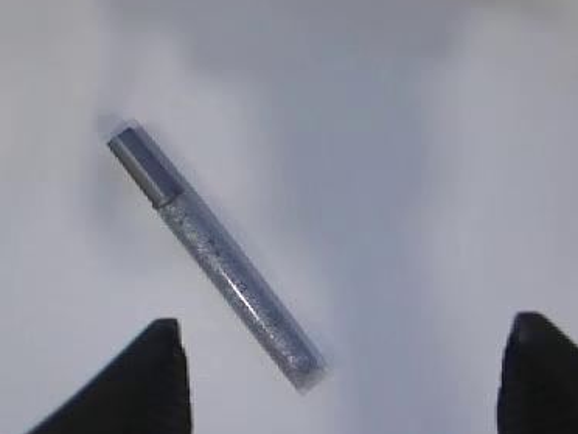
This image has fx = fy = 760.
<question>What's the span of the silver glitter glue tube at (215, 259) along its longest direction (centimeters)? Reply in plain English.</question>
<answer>The real-world length of the silver glitter glue tube at (215, 259) comes to approximately 13.3 cm.</answer>
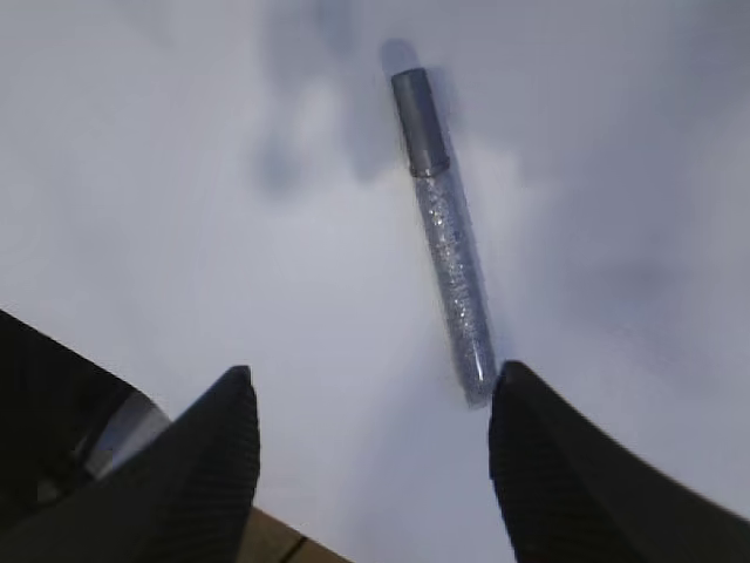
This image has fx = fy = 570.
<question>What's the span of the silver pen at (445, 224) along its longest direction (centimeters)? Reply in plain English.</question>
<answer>The real-world length of the silver pen at (445, 224) comes to approximately 12.8 cm.</answer>
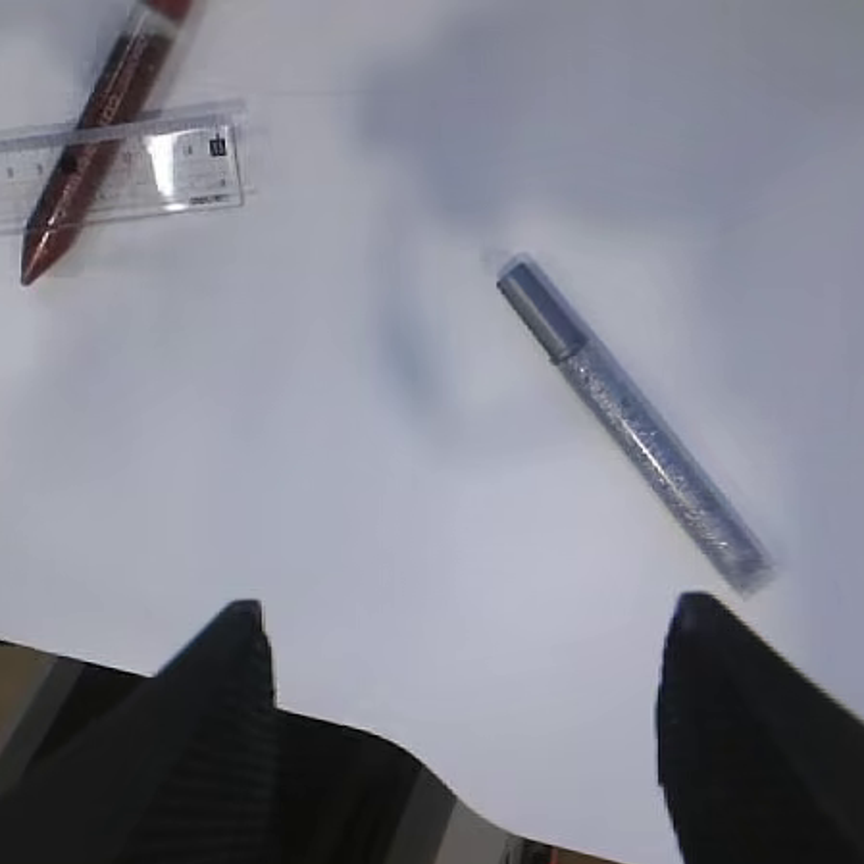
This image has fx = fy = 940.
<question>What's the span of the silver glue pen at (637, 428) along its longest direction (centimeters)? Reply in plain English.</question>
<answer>The real-world length of the silver glue pen at (637, 428) comes to approximately 13.2 cm.</answer>
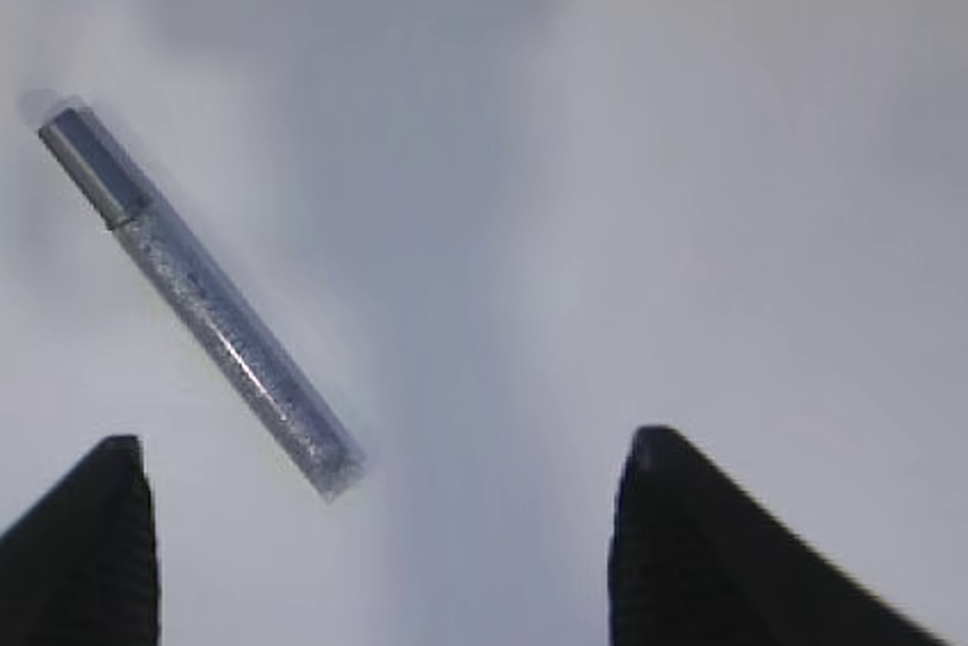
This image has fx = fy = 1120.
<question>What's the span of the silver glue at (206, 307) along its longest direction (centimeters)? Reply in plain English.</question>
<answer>The real-world length of the silver glue at (206, 307) comes to approximately 13.0 cm.</answer>
